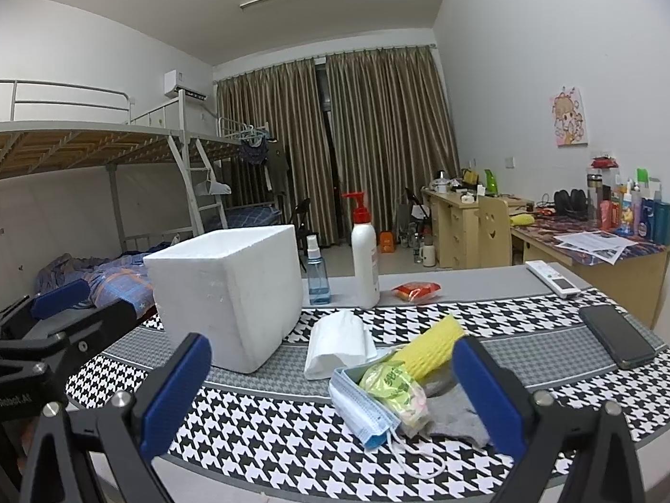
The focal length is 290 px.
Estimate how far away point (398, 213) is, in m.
3.62
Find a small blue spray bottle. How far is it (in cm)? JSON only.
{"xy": [316, 272], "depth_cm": 53.7}
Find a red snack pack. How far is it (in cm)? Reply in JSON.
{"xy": [417, 292], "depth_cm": 49.6}
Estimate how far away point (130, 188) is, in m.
2.39
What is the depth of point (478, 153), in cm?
271.1
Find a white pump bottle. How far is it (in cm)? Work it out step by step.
Pixel: (365, 256)
Opposite edges: (357, 192), (371, 307)
Size in pixels = √((371 - 357)² + (307 - 192)²) = 116 px
Physical size ≈ 19.9 cm
Distance from the camera = focal length · physical size / size in pixels = 290 · 19.9 / 116 = 49.8 cm
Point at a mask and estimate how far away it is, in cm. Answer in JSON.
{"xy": [358, 410], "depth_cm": 24.5}
